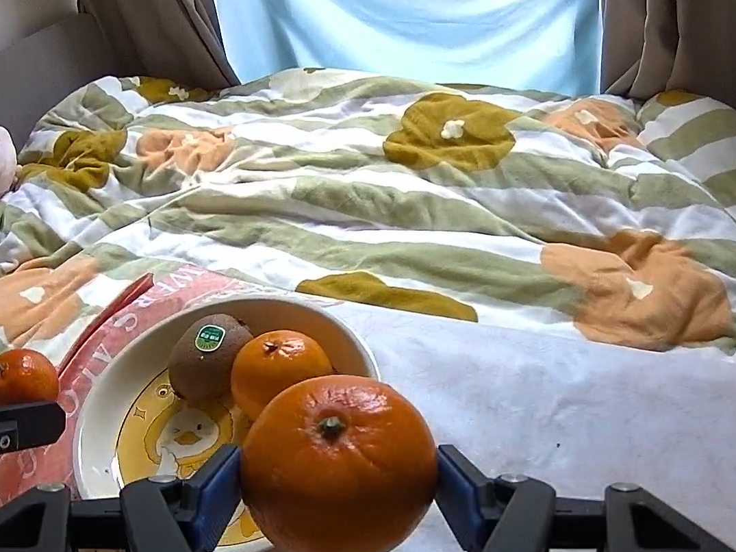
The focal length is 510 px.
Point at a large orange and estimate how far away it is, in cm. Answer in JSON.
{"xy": [339, 457], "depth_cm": 11.8}
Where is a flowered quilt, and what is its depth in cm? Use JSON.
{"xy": [655, 226], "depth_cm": 66.6}
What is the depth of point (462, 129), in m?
0.88
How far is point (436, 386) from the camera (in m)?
0.33
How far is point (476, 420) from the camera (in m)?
0.31
